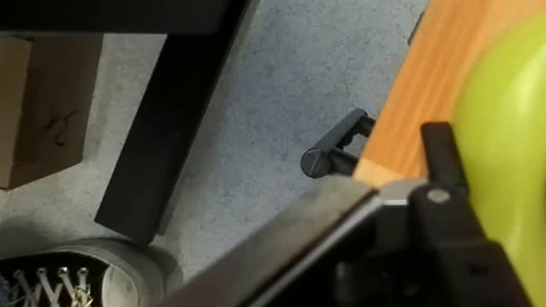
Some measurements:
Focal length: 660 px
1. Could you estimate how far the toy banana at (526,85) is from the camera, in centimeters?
Approx. 15 cm
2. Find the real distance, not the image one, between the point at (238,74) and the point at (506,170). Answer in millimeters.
Approx. 628 mm
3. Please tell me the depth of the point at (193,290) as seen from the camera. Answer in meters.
Approx. 0.10 m
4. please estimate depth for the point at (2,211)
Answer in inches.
Approx. 33 in
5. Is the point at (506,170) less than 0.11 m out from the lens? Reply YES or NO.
NO
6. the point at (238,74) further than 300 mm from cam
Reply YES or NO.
YES
